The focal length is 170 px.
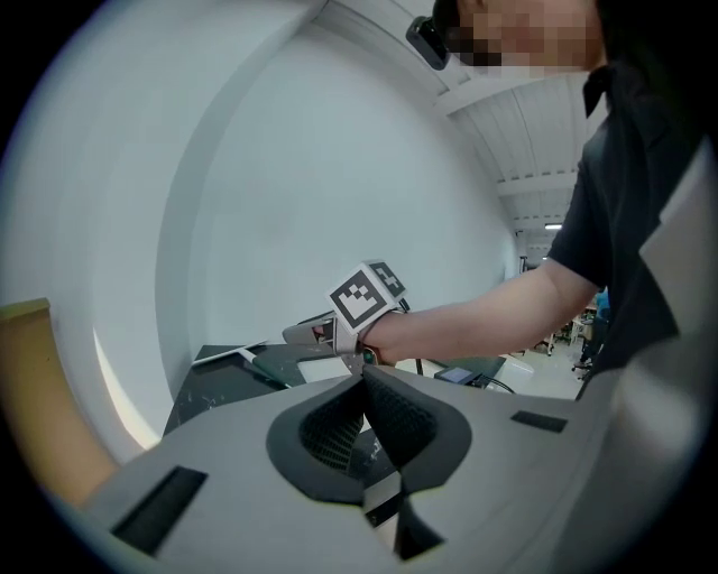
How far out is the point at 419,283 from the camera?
2.841 ft

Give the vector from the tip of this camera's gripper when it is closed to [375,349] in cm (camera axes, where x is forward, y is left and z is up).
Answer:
(12.1, -1.3, -3.6)

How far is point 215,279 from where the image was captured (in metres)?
0.394

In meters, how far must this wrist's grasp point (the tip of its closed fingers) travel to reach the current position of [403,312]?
0.143

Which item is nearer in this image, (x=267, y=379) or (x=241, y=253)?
(x=267, y=379)

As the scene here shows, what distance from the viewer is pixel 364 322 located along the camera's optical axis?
20.9cm

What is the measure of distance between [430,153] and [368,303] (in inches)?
47.28

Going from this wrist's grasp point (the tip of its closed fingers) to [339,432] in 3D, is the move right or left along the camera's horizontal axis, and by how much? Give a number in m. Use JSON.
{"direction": "left", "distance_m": 0.019}

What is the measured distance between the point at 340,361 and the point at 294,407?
47.2 centimetres

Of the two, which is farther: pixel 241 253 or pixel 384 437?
pixel 241 253

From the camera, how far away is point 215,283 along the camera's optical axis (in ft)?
1.296

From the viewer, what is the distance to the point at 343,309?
8.63 inches

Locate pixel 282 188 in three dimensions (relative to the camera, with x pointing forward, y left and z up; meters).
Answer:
(0.471, 0.251, 0.314)

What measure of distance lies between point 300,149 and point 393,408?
71.8 centimetres

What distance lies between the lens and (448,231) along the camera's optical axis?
1003mm

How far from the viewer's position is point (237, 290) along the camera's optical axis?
43.2 cm

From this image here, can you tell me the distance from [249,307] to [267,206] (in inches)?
12.33

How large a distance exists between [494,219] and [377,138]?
5.674ft

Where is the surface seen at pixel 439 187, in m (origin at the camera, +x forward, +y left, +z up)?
(0.938, -0.504, 0.634)

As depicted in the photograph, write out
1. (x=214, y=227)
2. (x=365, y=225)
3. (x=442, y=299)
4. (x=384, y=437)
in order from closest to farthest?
(x=384, y=437) → (x=214, y=227) → (x=365, y=225) → (x=442, y=299)

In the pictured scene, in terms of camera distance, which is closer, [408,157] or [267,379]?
[267,379]

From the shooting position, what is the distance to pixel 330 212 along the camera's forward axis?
57.3cm

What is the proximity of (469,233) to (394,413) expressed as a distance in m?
1.492

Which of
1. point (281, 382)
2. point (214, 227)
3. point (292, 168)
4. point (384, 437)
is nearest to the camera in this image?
point (384, 437)

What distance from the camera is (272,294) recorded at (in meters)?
0.490

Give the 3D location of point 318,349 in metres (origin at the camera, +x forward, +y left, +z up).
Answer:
(0.543, 0.143, -0.213)

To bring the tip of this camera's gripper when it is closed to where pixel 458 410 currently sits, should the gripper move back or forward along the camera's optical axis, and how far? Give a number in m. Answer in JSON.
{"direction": "back", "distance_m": 0.056}
